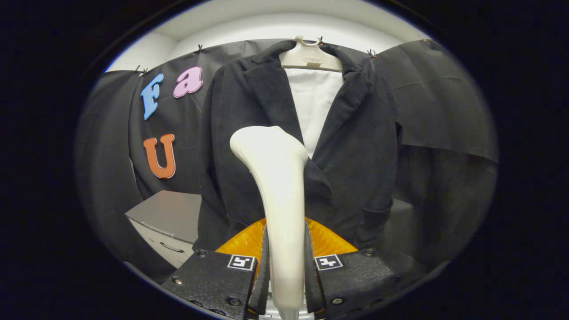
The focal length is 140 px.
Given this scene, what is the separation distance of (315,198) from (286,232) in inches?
5.27

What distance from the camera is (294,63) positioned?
9.02 inches

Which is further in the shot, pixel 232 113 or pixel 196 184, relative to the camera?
pixel 196 184

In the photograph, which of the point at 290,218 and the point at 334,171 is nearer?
the point at 290,218

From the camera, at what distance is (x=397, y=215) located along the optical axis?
65.6cm

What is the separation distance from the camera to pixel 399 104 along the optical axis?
57.2cm

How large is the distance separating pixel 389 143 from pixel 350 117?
10.8 centimetres

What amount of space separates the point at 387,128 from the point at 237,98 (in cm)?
29.8

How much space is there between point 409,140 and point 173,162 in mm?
1321

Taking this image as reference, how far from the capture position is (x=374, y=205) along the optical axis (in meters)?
0.241

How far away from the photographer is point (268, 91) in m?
0.200

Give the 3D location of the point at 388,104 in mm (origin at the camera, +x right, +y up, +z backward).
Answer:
(228, 149, -239)

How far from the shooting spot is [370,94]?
9.15 inches

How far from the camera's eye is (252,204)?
21.9 cm

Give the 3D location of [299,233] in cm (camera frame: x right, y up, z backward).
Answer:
(0.9, -6.9, -10.6)

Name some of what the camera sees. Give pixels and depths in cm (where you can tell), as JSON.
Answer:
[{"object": "hanger", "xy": [309, 58]}, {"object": "white garment steamer", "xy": [278, 195], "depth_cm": 11.8}, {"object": "dark jacket", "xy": [356, 147], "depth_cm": 23.7}]

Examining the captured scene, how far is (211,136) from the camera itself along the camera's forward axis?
0.782 ft

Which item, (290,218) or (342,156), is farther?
(342,156)
